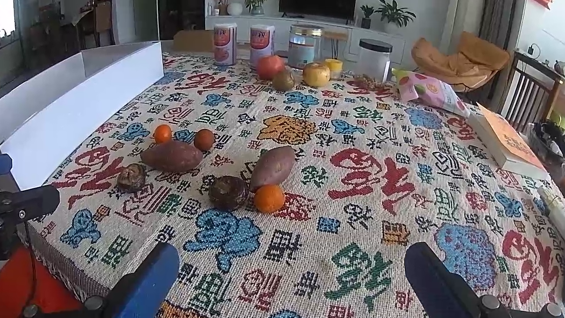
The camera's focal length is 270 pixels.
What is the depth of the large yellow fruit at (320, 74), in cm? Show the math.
Real size ≈ 6.2 cm
Edges: (303, 74), (330, 74)
Apparent size = 330 - 303 = 27 px
Distance = focal length · real size / apparent size = 270 · 6.2 / 27 = 62.0 cm
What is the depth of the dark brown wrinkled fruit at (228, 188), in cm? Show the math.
Real size ≈ 3.9 cm
Edges: (228, 175), (228, 210)
Apparent size = 210 - 175 = 35 px
Distance = focal length · real size / apparent size = 270 · 3.9 / 35 = 30.1 cm
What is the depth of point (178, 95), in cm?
52.9
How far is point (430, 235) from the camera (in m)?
0.270
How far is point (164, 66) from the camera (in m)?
0.705
